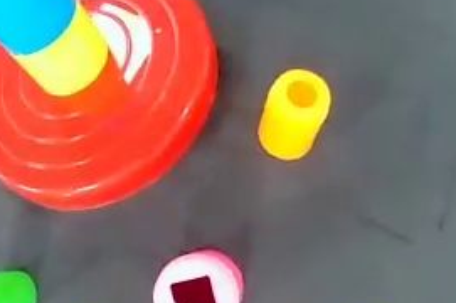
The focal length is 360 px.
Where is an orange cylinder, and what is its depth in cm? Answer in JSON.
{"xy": [298, 98], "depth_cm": 15.8}
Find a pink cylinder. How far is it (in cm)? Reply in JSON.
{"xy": [201, 283], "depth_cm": 13.8}
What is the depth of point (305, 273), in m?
0.186
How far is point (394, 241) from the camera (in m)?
0.187
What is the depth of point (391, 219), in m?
0.189
